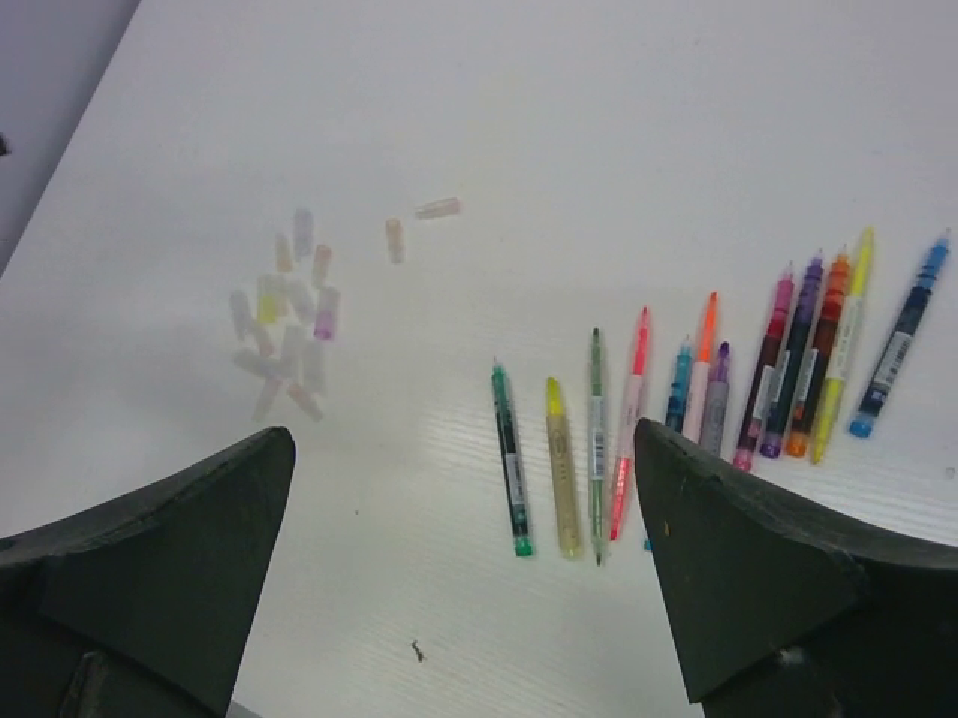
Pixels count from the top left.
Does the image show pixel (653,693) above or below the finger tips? Below.
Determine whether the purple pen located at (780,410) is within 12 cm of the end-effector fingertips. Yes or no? No
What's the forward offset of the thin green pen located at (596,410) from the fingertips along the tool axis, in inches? Approx. 4.7 in.
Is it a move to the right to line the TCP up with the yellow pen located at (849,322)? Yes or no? Yes
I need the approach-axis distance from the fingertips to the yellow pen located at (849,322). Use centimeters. Approx. 13.4 cm.
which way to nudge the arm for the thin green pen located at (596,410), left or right right
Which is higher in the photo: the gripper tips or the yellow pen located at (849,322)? The yellow pen located at (849,322).
